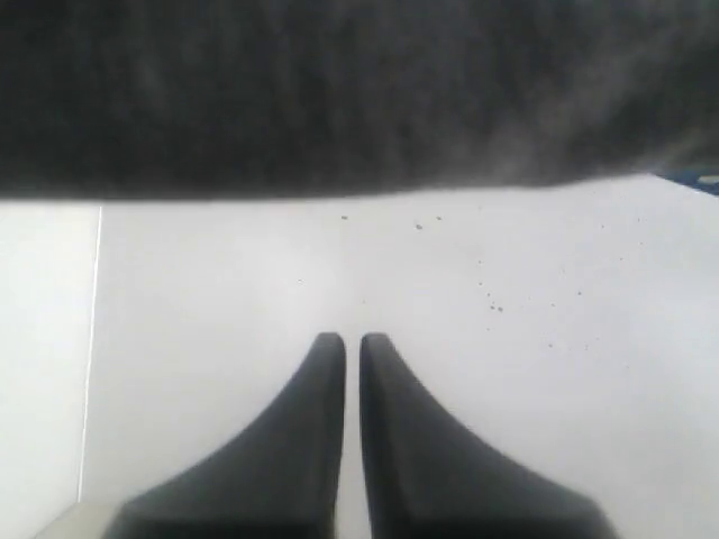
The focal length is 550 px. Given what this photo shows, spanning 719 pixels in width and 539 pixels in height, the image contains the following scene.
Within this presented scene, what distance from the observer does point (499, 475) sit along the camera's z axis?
6.5 centimetres

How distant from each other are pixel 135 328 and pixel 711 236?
2.222ft

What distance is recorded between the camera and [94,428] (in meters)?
0.716

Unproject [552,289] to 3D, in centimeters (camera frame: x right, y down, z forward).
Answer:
(22.3, 5.1, 63.7)

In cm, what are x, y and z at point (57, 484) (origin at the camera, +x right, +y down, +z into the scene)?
(-36.5, 29.3, 68.2)

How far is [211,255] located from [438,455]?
0.632m

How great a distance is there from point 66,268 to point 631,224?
0.634 metres

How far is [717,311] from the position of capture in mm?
616

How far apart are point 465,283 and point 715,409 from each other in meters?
0.311

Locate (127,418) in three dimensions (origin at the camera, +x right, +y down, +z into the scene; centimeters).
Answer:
(-29.2, 22.1, 71.0)

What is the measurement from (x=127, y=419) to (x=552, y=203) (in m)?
0.584

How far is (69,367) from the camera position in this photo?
665 mm

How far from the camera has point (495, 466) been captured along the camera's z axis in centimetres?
6.7

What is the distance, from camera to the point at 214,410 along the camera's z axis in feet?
2.286

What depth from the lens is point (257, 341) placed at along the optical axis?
2.229 ft

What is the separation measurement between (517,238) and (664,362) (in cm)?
21.6

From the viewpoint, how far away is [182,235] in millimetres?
673

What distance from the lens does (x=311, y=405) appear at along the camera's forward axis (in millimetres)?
83
